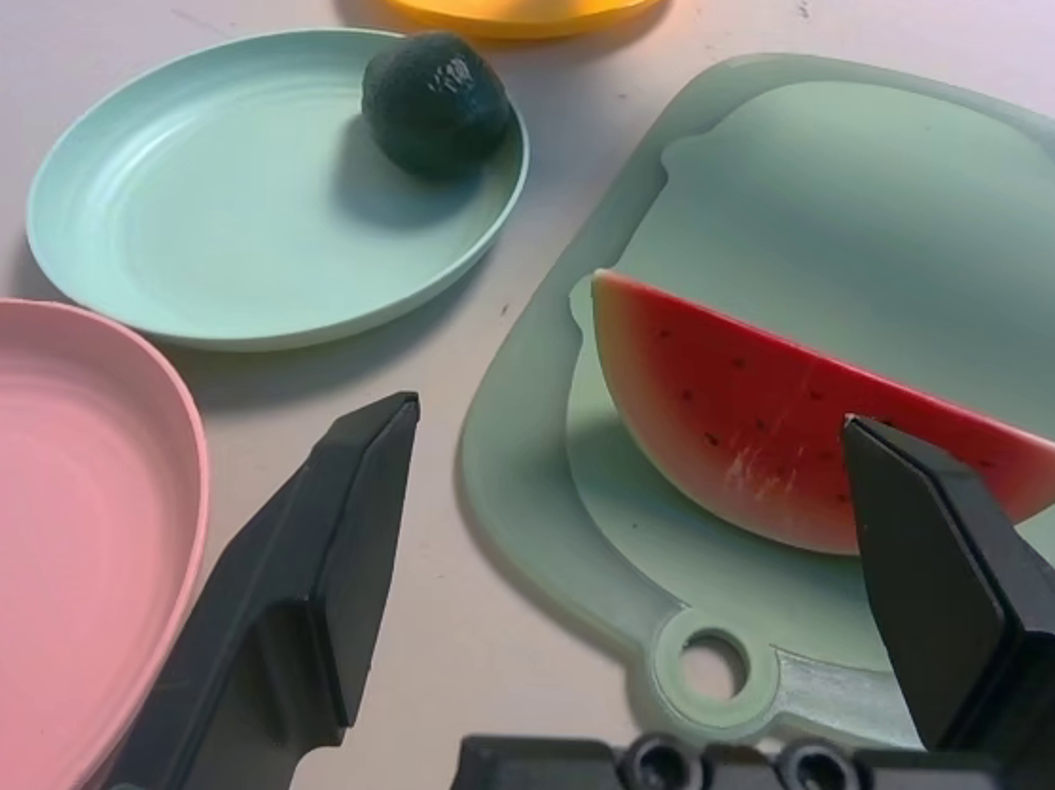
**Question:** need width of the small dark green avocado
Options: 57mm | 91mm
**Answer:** 57mm

